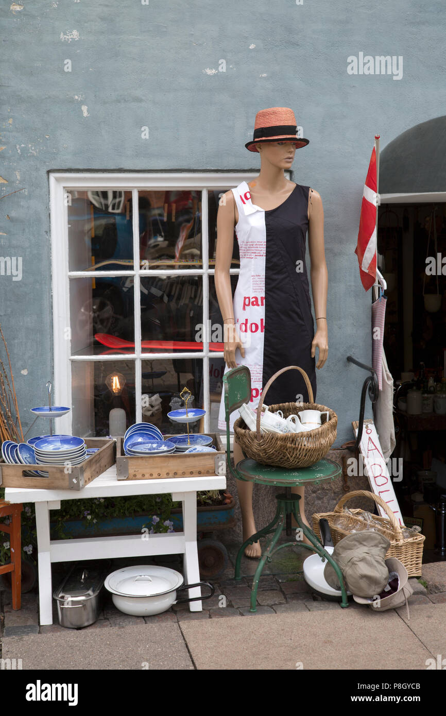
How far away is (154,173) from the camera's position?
4500 mm

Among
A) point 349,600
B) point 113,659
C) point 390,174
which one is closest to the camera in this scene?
point 113,659

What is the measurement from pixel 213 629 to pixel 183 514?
63 centimetres

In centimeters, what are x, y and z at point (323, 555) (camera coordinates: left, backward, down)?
(-54, -359, 106)

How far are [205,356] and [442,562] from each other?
2.08 meters

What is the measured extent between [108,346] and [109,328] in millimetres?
123

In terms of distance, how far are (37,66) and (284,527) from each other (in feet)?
11.4

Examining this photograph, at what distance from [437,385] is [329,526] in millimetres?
2737

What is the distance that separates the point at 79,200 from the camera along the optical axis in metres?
4.56

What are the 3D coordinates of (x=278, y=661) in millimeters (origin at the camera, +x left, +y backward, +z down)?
(-256, -3068, 1388)

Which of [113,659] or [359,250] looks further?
[359,250]

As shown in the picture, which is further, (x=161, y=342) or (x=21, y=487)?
(x=161, y=342)

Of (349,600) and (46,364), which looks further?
(46,364)

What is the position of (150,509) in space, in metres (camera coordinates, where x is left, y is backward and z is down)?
(0.43, -3.98, 0.90)

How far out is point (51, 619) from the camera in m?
3.51

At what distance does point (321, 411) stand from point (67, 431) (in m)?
1.79

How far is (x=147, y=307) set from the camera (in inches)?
184

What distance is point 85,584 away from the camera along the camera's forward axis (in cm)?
362

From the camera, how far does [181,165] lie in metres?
4.50

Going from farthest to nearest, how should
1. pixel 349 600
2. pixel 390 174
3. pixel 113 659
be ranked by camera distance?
pixel 390 174, pixel 349 600, pixel 113 659

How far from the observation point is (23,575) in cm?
386

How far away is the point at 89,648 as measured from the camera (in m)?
3.22

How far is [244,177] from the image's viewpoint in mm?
4586
